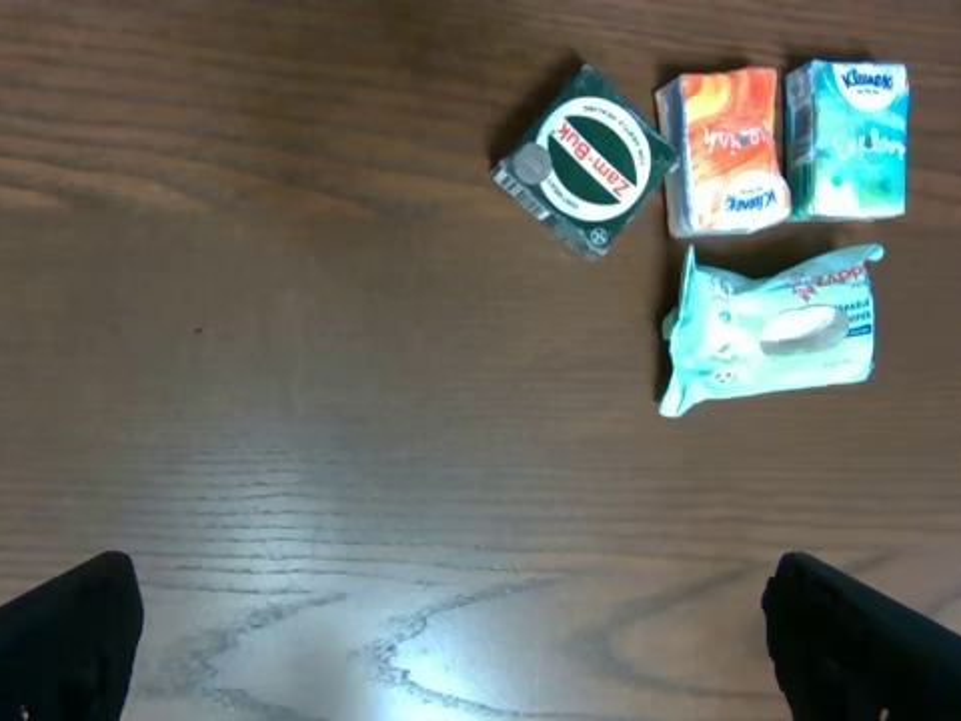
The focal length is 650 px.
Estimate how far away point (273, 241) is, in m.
0.301
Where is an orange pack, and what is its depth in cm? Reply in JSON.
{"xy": [715, 109], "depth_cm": 29.9}
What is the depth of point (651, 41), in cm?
32.3
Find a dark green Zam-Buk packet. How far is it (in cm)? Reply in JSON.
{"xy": [583, 171], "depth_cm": 29.7}
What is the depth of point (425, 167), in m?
0.309
